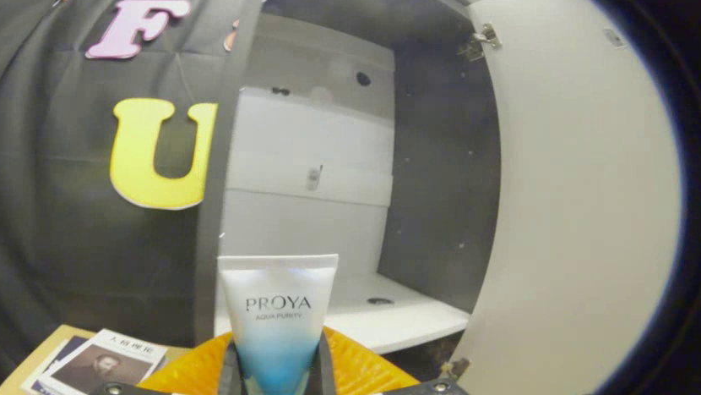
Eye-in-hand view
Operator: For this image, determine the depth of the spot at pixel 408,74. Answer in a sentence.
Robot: Relative to the camera, the spot at pixel 408,74 sits at a depth of 59.0 centimetres.
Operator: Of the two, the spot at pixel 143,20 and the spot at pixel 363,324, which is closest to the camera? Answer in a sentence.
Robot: From the camera's viewpoint, the closer of the spot at pixel 143,20 and the spot at pixel 363,324 is the spot at pixel 363,324.
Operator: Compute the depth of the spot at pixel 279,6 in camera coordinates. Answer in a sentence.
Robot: Measured from the camera, the spot at pixel 279,6 is 44.5 centimetres away.
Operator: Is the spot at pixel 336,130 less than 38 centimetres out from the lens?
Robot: No
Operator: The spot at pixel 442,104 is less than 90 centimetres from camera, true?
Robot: Yes
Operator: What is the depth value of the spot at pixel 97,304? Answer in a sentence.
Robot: The range from the camera to the spot at pixel 97,304 is 40.9 centimetres.
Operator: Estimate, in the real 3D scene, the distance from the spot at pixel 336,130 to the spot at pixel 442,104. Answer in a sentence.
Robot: Taking depth into account, the spot at pixel 336,130 and the spot at pixel 442,104 are 23.4 centimetres apart.
